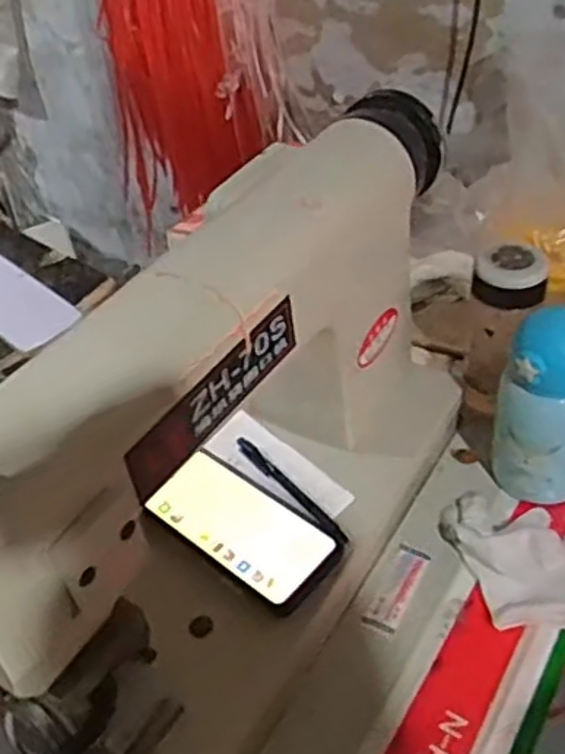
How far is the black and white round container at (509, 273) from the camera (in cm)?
70.5
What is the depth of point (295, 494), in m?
0.677
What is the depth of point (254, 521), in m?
0.646
